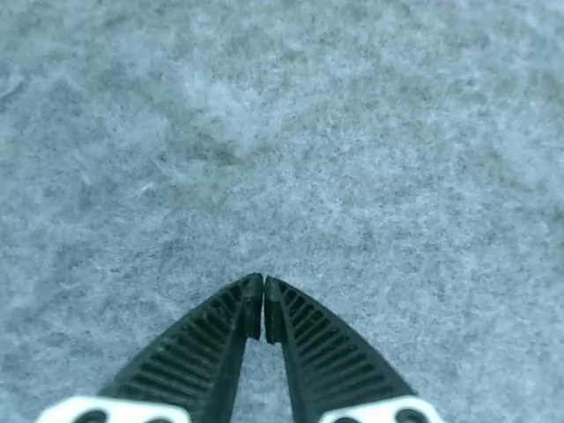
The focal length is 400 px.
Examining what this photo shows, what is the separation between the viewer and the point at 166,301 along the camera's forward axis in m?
0.135

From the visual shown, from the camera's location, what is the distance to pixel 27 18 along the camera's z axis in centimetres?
15.3

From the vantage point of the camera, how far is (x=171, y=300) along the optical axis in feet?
0.445

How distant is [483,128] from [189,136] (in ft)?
0.346

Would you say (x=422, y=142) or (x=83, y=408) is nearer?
(x=83, y=408)

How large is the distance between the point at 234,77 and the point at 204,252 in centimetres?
6.5

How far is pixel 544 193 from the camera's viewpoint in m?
0.138

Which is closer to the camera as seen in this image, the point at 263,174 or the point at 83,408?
the point at 83,408

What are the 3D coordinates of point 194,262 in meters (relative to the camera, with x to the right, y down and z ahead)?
(-0.034, 0.017, 0.137)

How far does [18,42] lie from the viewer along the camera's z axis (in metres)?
0.151

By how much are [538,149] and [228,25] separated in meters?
0.121

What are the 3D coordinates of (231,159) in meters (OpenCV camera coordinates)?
(-0.022, -0.019, 0.142)

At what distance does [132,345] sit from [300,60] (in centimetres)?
11.7

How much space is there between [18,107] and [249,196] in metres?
0.093

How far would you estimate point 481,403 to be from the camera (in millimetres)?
129

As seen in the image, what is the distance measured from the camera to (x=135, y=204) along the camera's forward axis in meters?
0.141

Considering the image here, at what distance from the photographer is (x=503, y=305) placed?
0.133m

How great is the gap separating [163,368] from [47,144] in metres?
0.104

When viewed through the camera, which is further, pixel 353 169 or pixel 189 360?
pixel 353 169

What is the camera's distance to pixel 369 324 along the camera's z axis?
13.3 centimetres

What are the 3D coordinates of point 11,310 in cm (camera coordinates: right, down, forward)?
(-9.6, 3.4, 13.6)
